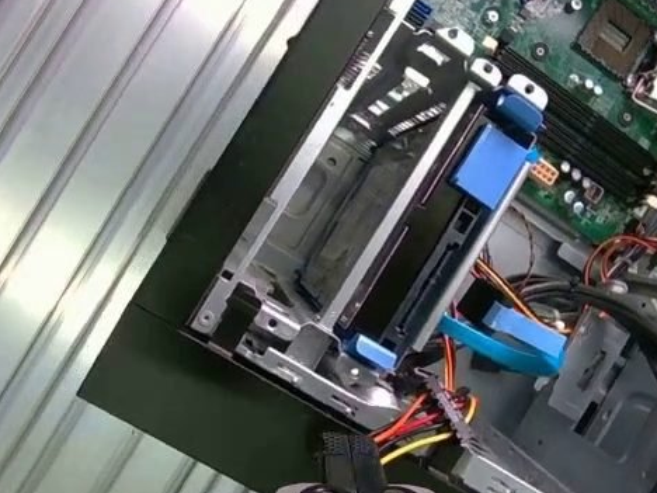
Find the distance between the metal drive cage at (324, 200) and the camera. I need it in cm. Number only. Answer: 35.8
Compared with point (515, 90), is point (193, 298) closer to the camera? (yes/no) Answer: Yes
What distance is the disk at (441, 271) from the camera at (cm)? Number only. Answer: 21.6
